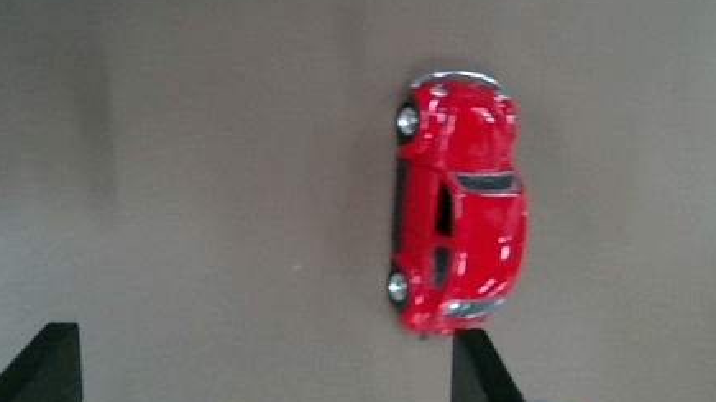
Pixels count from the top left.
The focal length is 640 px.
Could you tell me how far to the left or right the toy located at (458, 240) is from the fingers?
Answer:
right 6.0 centimetres
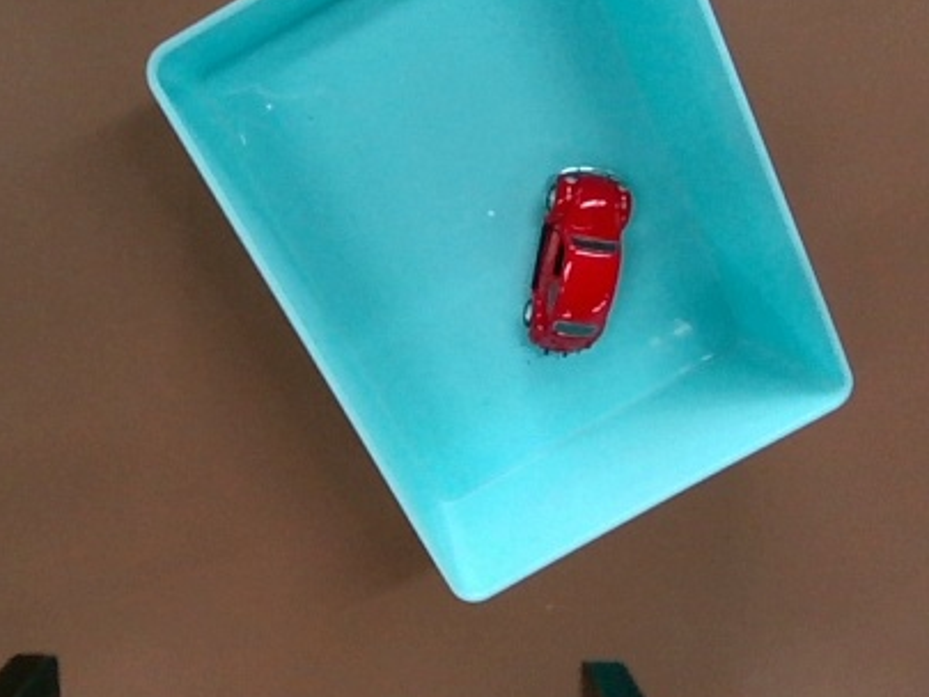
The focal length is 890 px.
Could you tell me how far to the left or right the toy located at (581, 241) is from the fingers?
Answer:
right 11.2 centimetres
